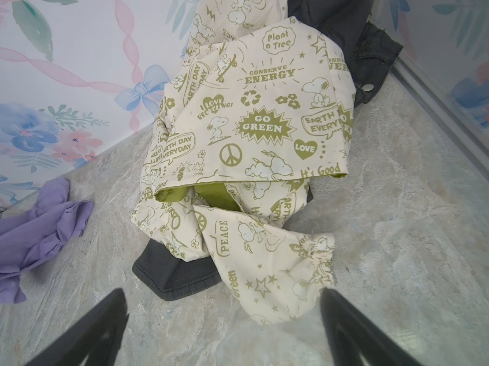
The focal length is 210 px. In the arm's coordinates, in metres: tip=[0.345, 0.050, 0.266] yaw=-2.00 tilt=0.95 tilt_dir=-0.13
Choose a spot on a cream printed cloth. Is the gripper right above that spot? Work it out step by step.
Cream printed cloth: pixel (254, 120)
Spot straight below the gripper: (284, 287)
Offset right in the image ≈ -0.004 m
Offset up in the image ≈ 0.202 m
Image right, in the arm's axes = (cos(yaw), sin(yaw)) = (cos(-2.00), sin(-2.00)) = (-0.416, -0.909)
Image up, in the arm's axes = (-sin(yaw), cos(yaw)) = (0.909, -0.416)
Move = offset right × image right + offset up × image up = -0.004 × (-0.416, -0.909) + 0.202 × (0.909, -0.416) = (0.185, -0.080) m
Target = tip + move = (0.345, 0.050) + (0.185, -0.080) = (0.530, -0.030) m
Length of the move = √(0.185² + (-0.080)²) = 0.202 m
Lined up (within 0.02 m)? 0.202 ≥ 0.02, so no
